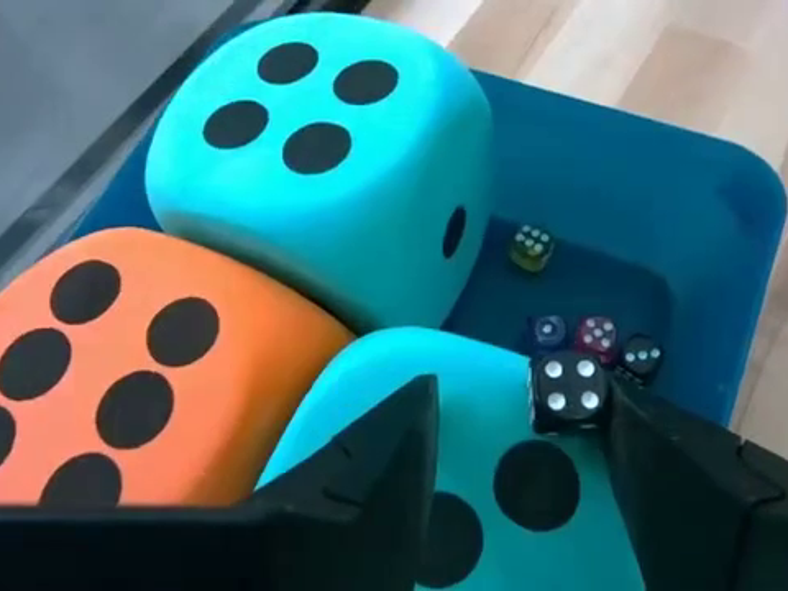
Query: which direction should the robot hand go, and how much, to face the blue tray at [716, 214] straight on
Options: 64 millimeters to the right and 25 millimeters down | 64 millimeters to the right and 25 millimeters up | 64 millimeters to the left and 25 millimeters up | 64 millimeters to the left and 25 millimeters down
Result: 64 millimeters to the right and 25 millimeters up
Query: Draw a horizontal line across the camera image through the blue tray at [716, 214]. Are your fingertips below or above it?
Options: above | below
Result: below
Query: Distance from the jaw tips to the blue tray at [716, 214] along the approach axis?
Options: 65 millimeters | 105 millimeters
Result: 65 millimeters
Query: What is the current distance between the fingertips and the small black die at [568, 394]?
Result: 14 millimeters
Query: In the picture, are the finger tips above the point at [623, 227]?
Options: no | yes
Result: no
